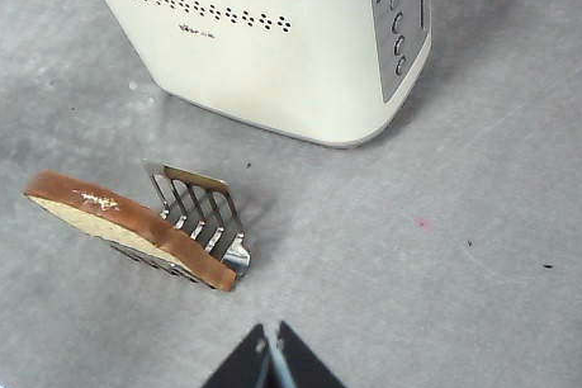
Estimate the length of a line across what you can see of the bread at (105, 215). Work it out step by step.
True size ≈ 16.1 cm
Edge pixels: (31, 182), (235, 272)
Apparent size = √((235 − 31)² + (272 − 182)²) = 223 px
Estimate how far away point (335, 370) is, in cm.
40.1
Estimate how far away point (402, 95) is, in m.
0.460
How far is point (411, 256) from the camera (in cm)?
42.7
